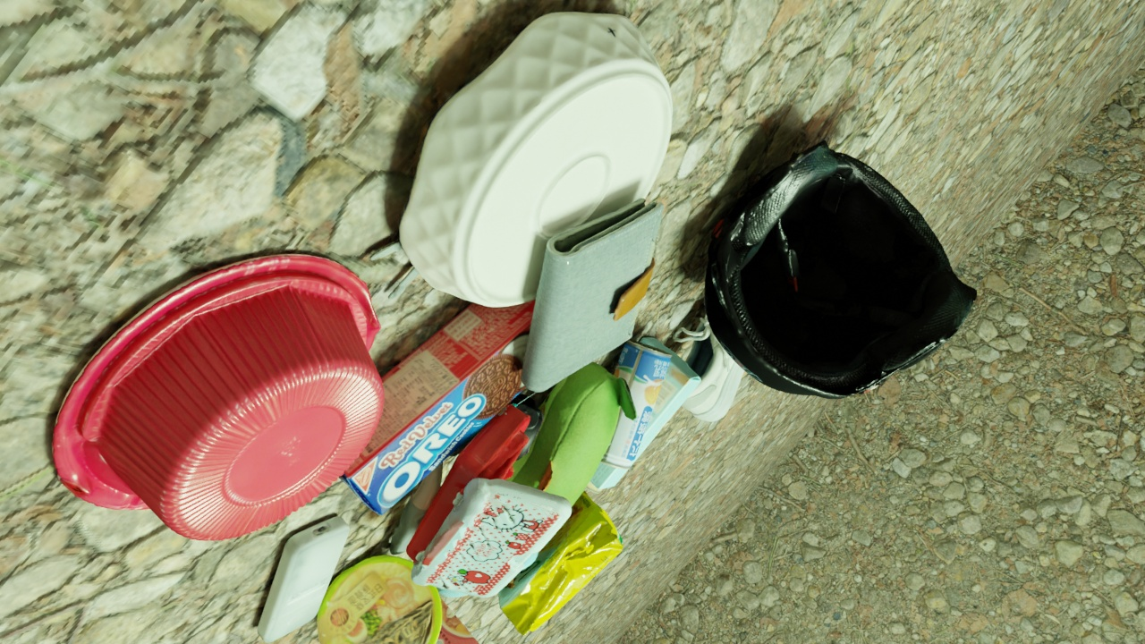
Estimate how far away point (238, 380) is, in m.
0.433
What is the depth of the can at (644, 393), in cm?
89.5
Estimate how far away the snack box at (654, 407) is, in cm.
95.2
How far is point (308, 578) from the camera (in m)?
0.683
